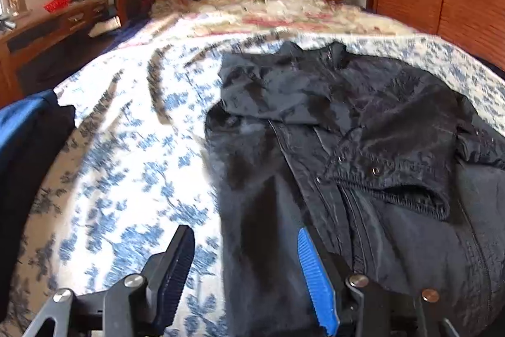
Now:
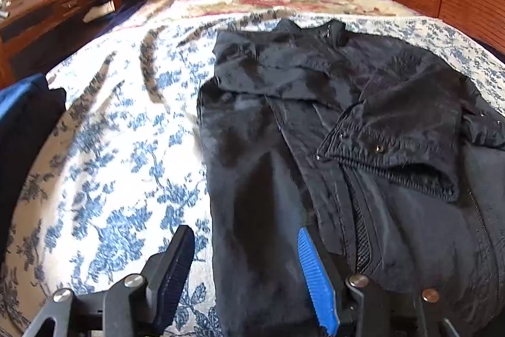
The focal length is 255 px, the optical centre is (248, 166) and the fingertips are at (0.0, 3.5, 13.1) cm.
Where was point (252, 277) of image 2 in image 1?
[257, 286]
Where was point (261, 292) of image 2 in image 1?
[266, 301]
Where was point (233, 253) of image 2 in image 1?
[241, 267]
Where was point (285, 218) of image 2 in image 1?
[288, 235]
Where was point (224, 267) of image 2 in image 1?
[232, 280]
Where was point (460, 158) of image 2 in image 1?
[454, 177]
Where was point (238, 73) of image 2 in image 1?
[243, 97]
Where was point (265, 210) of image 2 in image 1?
[270, 229]
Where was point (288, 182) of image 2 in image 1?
[291, 204]
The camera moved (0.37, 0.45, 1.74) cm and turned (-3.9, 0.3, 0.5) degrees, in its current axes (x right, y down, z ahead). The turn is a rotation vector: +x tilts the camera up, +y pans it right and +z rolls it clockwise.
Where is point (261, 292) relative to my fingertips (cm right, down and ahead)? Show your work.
Same point in image 1: (266, 301)
Lens distortion: too large to triangulate
Depth ≈ 13.4 cm
Right of the camera ≈ 0.8 cm
Down from the camera ≈ 7.3 cm
Offset = (right, down, depth) − fingertips = (0.8, 7.3, 13.4) − (0.0, 3.5, 13.1) = (0.8, 3.8, 0.3) cm
Would closing now pinch that exact spot? no
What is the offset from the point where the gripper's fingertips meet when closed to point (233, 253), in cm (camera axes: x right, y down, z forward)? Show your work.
Same point in image 1: (241, 267)
Lens distortion: small
Corrected for the turn = (241, 267) rotated by (3.9, -0.3, -0.5) degrees = (241, 247)
Disparity in x = 241 − 233 = 8 px, too small to triangulate
Depth ≈ 14.6 cm
Right of the camera ≈ -0.9 cm
Down from the camera ≈ 5.2 cm
Offset = (right, down, depth) − fingertips = (-0.9, 5.2, 14.6) − (0.0, 3.5, 13.1) = (-0.9, 1.7, 1.5) cm
Would closing now pinch that exact spot? no
